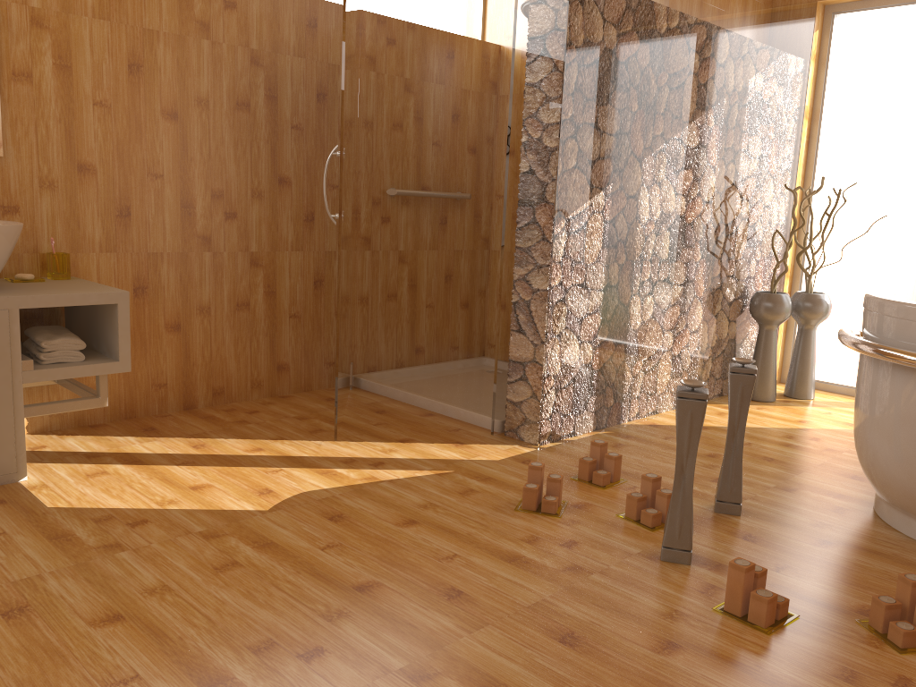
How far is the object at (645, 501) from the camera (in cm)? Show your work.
Edge pixels: (659, 475), (640, 523)
Real size ≈ 15.5 cm
Size in pixels = √((659 - 640)² + (523 - 475)²) = 52 px
Focal length ≈ 790 px
Distance = focal length × real size / size in pixels = 790 × 15.5 / 52 = 235.5 cm
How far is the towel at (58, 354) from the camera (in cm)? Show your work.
Edge pixels: (22, 345), (84, 360)
Real size ≈ 21.0 cm
Size in pixels = √((84 - 22)² + (360 - 345)²) = 64 px
Distance = focal length × real size / size in pixels = 790 × 21.0 / 64 = 259.2 cm
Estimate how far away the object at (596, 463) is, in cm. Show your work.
Edge pixels: (600, 439), (601, 487)
Real size ≈ 16.1 cm
Size in pixels = √((601 - 600)² + (487 - 439)²) = 48 px
Distance = focal length × real size / size in pixels = 790 × 16.1 / 48 = 265.0 cm
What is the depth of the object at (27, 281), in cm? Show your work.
Edge pixels: (4, 280), (45, 280)
Real size ≈ 14.1 cm
Size in pixels = 45 - 4 = 41 px
Distance = focal length × real size / size in pixels = 790 × 14.1 / 41 = 271.7 cm
